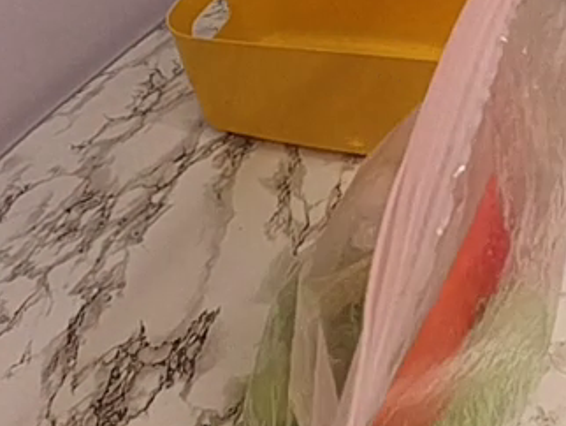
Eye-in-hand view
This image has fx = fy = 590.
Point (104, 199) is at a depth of fifty-two centimetres.
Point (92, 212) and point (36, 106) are twenty-one centimetres apart.
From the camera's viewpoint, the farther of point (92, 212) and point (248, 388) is point (92, 212).
